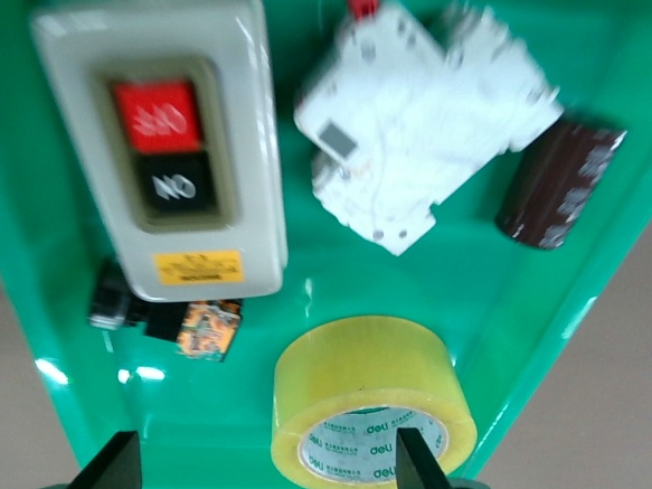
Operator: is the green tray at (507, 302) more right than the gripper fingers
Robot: yes
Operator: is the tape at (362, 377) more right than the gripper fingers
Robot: yes
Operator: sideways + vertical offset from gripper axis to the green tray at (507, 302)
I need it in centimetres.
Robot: You'd move 12.3 centimetres to the right and 4.0 centimetres up.
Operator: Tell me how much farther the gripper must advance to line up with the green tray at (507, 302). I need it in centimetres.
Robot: 7.2 centimetres ahead.
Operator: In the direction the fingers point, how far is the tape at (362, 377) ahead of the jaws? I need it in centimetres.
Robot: Roughly 4.9 centimetres ahead of the tips.
